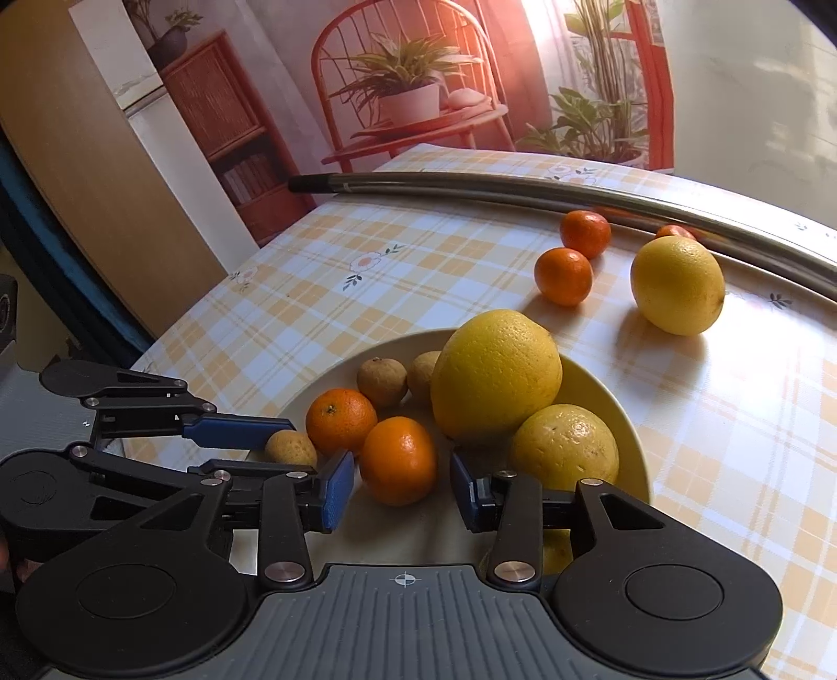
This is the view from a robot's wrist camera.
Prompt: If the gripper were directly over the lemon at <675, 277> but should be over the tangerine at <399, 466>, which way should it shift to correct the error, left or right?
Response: Left.

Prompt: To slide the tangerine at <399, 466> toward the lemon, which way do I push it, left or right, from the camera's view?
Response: Right.

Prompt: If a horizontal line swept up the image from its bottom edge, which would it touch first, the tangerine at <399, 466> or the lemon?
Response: The tangerine.

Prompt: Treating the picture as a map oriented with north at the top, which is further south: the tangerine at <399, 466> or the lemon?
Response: The tangerine.

